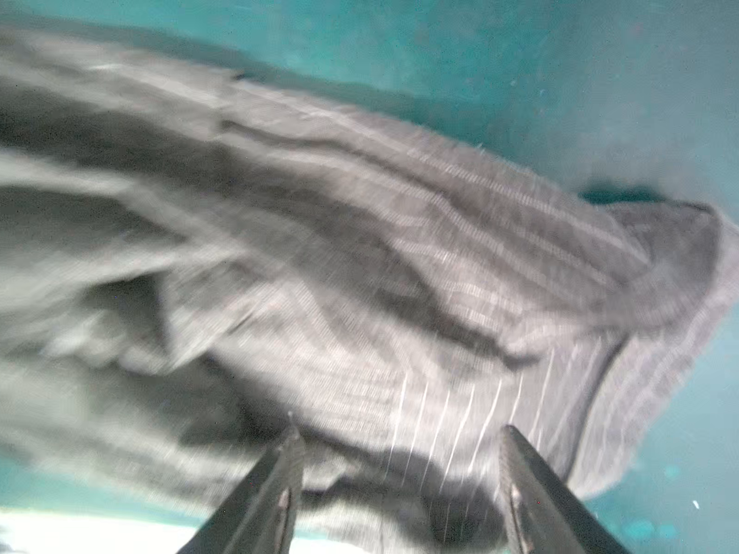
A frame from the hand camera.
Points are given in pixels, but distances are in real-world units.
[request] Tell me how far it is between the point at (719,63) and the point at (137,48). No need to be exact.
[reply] About 21 centimetres.
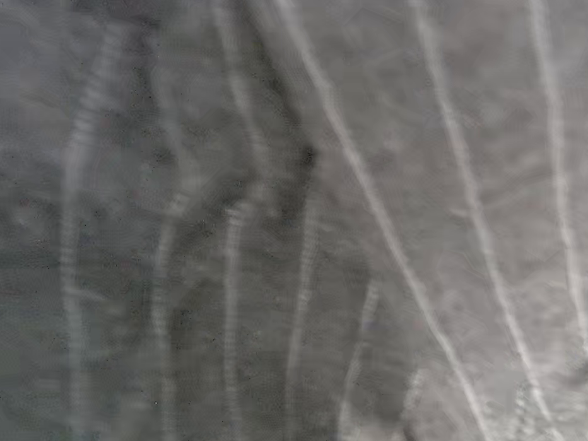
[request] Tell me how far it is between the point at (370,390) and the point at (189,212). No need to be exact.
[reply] About 5 centimetres.
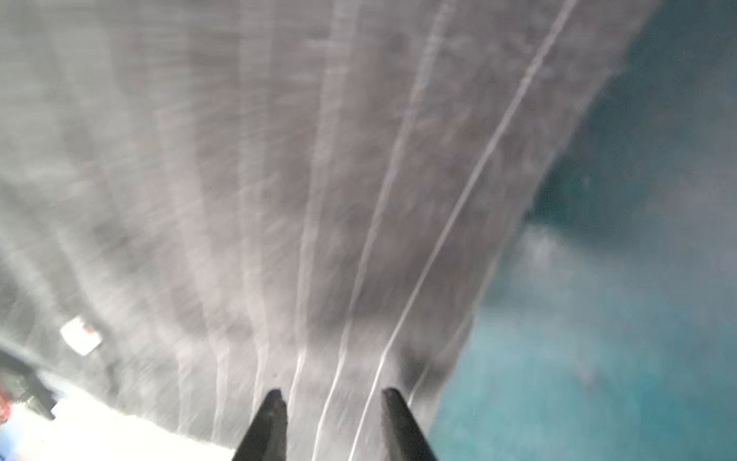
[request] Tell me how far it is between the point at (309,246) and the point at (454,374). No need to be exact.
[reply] About 6 centimetres.
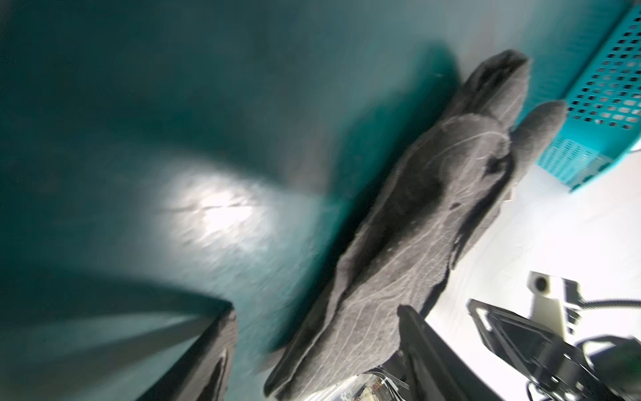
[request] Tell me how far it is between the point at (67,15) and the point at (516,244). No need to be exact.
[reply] About 83 centimetres.
